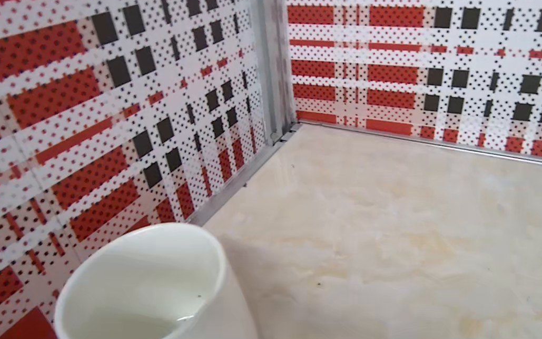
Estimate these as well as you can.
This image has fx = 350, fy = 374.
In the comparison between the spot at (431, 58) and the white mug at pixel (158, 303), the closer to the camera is the white mug at pixel (158, 303).
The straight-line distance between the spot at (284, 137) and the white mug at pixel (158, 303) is 33.1 cm.
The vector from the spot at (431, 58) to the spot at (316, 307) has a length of 33.4 cm.
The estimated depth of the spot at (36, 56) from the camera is 28.3 cm.
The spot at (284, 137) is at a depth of 53.1 cm.
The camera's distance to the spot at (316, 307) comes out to 26.3 cm.
